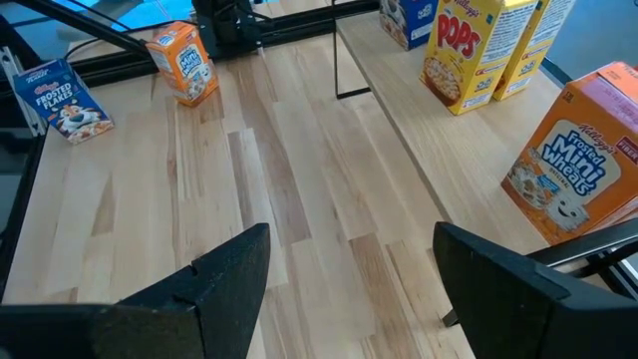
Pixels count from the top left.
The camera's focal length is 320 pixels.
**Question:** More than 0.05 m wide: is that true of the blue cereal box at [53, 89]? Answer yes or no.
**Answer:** yes

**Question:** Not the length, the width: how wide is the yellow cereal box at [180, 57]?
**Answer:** 0.084 m

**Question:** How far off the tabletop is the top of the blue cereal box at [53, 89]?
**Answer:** 0.125 m

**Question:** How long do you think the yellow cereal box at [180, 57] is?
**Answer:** 0.129 m

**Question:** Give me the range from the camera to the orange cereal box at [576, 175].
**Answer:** 0.216 m

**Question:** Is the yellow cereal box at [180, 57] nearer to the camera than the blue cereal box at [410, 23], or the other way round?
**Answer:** the blue cereal box

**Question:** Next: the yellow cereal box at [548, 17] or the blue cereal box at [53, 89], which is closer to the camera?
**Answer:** the yellow cereal box

